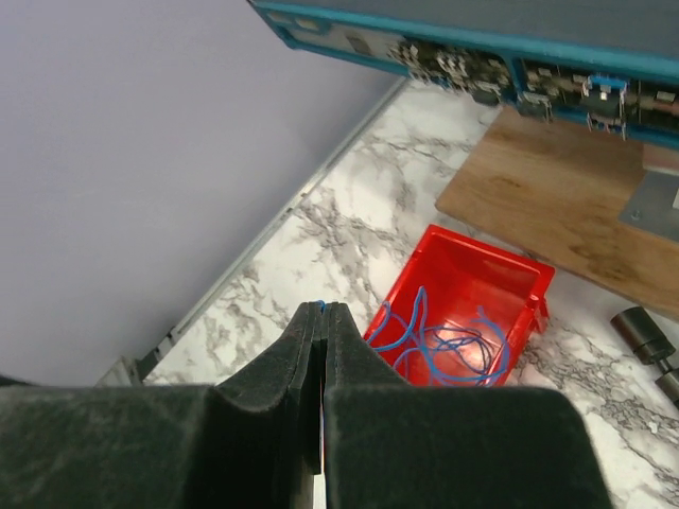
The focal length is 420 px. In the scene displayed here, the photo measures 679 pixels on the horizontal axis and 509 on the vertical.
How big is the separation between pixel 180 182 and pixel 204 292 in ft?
0.630

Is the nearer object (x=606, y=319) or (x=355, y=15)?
(x=355, y=15)

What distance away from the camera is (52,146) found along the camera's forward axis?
1.431 ft

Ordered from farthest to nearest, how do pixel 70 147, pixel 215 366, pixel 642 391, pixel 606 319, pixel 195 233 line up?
pixel 195 233 > pixel 215 366 > pixel 70 147 > pixel 606 319 > pixel 642 391

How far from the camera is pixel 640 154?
396 mm

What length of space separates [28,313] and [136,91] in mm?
308

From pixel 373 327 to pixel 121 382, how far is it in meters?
0.454

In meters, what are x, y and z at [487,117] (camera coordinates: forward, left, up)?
(0.512, -0.179, 0.173)

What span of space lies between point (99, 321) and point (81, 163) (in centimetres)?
23.4

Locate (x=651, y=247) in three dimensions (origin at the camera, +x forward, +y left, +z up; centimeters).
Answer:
(35.9, -27.0, 0.8)

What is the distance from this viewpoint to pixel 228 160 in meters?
0.565

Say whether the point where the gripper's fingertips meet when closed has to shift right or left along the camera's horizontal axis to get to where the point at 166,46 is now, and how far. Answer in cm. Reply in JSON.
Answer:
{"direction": "left", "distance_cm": 18.6}

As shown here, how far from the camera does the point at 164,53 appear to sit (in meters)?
0.452

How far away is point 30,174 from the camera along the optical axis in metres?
0.438

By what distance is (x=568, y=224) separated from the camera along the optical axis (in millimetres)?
401

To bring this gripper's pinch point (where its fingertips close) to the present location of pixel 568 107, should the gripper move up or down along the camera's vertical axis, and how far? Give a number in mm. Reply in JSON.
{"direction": "up", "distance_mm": 79}

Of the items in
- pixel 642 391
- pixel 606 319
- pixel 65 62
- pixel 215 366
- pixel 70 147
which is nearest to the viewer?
pixel 642 391

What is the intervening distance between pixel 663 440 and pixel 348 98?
54.5 centimetres

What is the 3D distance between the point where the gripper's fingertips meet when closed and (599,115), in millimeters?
123

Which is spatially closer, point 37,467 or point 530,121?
point 37,467

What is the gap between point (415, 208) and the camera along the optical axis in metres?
0.507

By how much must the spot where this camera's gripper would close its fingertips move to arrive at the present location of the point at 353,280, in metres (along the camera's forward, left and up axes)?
(0.356, -0.020, -0.009)

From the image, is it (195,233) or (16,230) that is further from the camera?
(195,233)

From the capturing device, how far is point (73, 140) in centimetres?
44.5

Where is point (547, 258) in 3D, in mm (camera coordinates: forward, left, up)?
(398, -198, -1)

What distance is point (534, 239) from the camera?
0.411 meters
